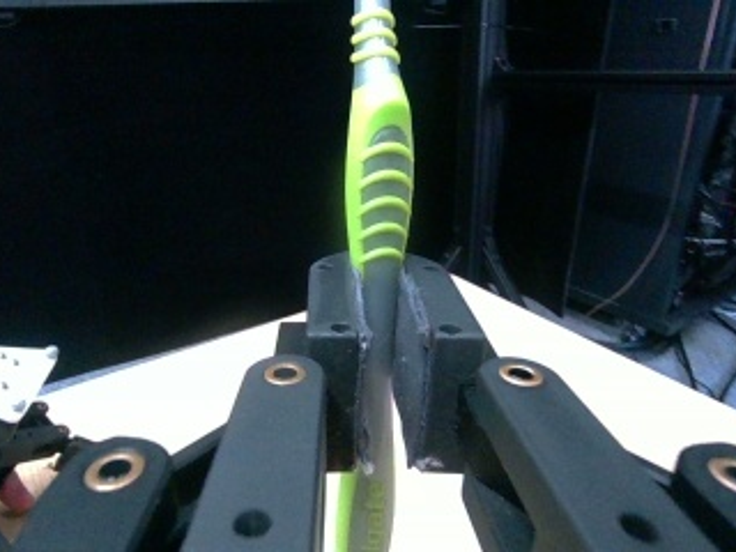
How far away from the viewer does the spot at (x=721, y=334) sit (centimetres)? 157.7 centimetres
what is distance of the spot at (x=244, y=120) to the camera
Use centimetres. 104.7 centimetres
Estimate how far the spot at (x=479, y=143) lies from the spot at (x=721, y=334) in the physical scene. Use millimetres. 953 millimetres
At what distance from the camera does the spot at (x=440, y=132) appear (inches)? 53.1 inches
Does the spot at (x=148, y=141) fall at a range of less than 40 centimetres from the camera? no
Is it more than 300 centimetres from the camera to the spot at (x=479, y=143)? no
